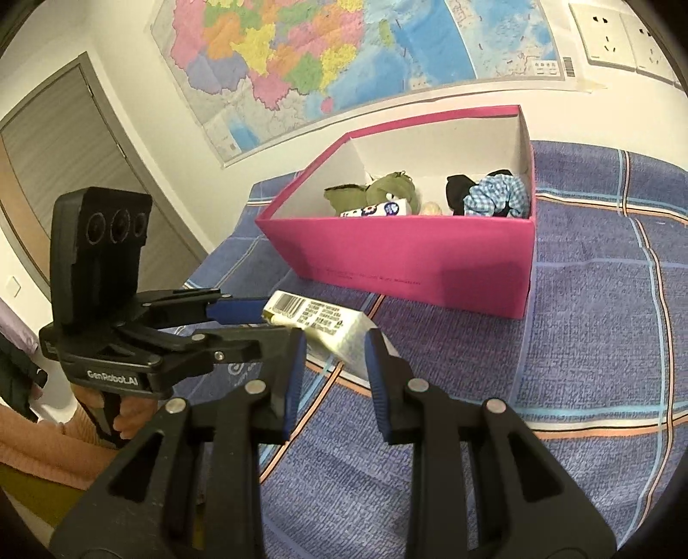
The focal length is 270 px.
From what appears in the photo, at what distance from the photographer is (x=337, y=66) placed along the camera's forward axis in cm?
35.1

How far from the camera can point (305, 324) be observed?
0.135 m

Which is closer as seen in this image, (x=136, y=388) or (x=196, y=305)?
(x=136, y=388)

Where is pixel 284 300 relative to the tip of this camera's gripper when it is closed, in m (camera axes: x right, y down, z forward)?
(-0.031, -0.019, 0.026)

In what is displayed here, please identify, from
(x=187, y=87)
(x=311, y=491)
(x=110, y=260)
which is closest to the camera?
(x=110, y=260)

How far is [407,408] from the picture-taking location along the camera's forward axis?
0.232 ft

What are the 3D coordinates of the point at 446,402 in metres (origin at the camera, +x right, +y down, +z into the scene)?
(0.033, 0.040, 0.067)

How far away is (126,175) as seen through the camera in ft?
3.436

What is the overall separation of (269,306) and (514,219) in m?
0.157

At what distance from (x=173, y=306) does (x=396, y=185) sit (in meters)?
0.272

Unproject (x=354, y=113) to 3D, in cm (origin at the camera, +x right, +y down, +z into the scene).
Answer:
(3.5, -27.8, 41.1)

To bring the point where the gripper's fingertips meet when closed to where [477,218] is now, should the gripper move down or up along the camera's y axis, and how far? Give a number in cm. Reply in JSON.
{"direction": "up", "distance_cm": 6.8}

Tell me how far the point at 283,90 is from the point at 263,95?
0.209ft

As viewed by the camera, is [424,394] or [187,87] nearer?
[424,394]

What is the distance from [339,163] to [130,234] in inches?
13.35

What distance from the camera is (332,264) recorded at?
28.3 cm

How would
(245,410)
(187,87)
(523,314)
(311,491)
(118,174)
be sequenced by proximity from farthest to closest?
(118,174)
(187,87)
(523,314)
(311,491)
(245,410)

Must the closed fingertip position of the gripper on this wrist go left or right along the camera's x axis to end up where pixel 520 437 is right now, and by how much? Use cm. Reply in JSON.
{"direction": "right", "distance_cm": 5.0}

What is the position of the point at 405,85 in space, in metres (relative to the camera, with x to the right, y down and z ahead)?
(0.108, -0.280, 0.322)

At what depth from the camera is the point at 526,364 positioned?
152 millimetres

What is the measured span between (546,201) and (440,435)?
33.8cm

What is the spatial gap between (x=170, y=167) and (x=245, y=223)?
82.5 cm

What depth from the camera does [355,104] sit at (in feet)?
1.296

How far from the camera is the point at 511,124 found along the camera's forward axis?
246 millimetres

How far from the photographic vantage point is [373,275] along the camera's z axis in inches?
10.16

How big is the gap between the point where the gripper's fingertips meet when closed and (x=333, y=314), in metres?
0.015
